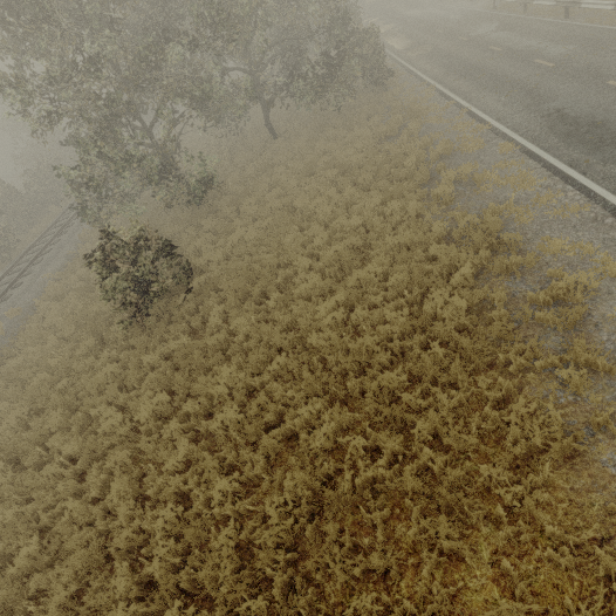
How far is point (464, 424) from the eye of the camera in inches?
245

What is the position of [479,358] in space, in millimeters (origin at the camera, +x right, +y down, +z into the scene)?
(3374, 999, 7061)

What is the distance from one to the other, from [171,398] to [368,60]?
21.0 meters

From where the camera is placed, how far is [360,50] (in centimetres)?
2073

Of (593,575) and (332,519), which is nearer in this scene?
(593,575)

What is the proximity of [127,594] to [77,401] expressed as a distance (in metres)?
6.21

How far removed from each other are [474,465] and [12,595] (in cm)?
838

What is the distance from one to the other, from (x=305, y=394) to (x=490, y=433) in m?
3.63

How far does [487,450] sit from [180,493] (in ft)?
18.9

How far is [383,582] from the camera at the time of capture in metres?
5.02

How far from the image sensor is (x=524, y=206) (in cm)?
962

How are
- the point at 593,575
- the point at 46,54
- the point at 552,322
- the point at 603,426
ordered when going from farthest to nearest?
the point at 46,54 → the point at 552,322 → the point at 603,426 → the point at 593,575

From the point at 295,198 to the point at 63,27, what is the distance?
8677mm

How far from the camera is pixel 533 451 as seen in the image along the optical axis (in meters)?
5.46

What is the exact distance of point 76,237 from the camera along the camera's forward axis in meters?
22.1

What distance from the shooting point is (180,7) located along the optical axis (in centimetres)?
1572

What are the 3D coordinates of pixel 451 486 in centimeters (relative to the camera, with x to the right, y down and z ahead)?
(213, 264, 525)

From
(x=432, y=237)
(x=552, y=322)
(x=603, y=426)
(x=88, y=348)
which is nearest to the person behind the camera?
(x=603, y=426)

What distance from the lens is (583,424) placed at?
17.5 feet

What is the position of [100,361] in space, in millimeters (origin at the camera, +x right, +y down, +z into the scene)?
(-6123, 1611, 11540)

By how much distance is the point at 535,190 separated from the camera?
32.9ft

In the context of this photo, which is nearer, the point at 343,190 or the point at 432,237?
the point at 432,237

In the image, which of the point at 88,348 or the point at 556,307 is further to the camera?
the point at 88,348
